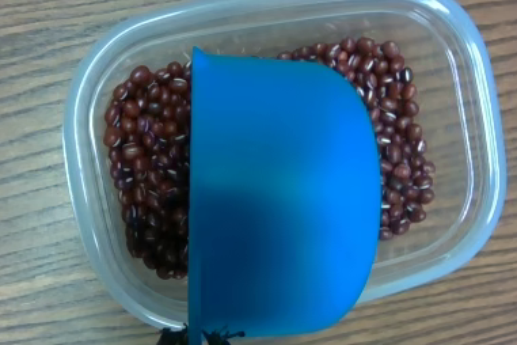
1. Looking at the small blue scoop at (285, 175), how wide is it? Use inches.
1.7 in
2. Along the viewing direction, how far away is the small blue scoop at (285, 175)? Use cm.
9.4 cm
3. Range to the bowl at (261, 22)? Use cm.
15.4 cm
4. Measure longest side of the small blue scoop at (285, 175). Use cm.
6.7 cm
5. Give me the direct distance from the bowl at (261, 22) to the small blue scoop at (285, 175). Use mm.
83 mm
